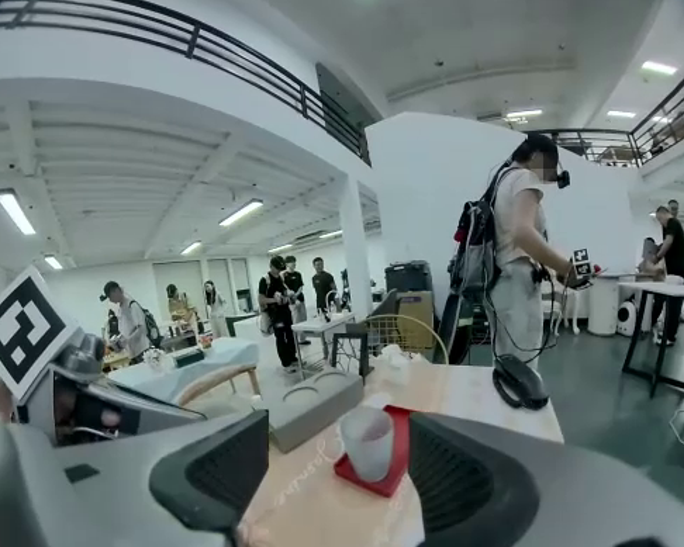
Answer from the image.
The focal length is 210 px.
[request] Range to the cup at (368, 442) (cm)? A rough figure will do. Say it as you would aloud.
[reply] Twenty-two centimetres
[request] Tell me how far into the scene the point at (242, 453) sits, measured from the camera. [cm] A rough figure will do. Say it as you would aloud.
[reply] Six centimetres
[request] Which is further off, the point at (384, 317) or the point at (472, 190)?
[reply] The point at (472, 190)
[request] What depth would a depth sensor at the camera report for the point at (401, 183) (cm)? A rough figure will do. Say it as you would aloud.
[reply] Three hundred eighteen centimetres
